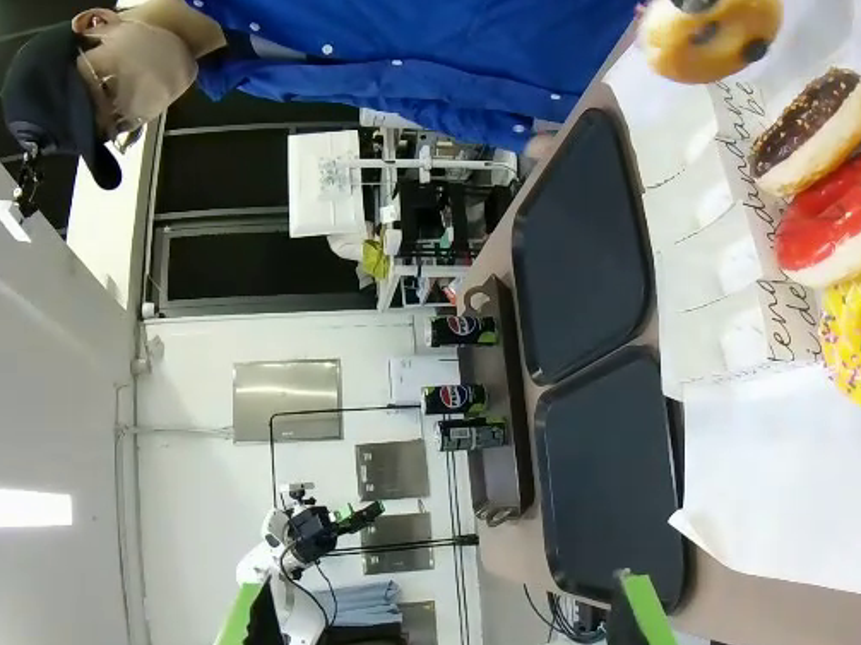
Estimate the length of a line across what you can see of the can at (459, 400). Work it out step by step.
True size ≈ 11.6 cm
Endpoints: (421, 400), (486, 400)
Size in the image = 486 − 421 = 65 px
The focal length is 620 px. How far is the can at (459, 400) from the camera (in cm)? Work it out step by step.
Distance from the camera = focal length × true size ÷ size in the image = 620 × 11.6 ÷ 65 = 110.6 cm
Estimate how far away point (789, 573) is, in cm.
35.5
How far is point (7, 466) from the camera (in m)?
2.248
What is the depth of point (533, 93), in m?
0.705
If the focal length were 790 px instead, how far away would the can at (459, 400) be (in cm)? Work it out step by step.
Distance from the camera = focal length × true size ÷ size in the image = 790 × 11.6 ÷ 65 = 141.0 cm
